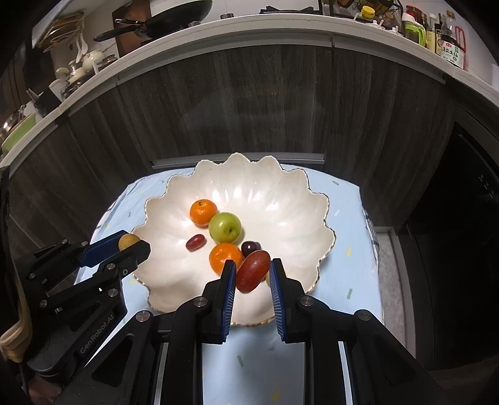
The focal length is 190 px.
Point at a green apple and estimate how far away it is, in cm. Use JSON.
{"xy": [224, 226], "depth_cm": 27.1}
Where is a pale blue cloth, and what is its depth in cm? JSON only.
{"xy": [253, 369], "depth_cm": 18.0}
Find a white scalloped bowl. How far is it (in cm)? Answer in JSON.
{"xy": [278, 210], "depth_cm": 32.1}
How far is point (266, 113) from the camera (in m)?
0.45
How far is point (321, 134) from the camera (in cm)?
47.1
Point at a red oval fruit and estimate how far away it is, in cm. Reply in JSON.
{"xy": [255, 266], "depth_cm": 11.8}
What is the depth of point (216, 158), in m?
0.57
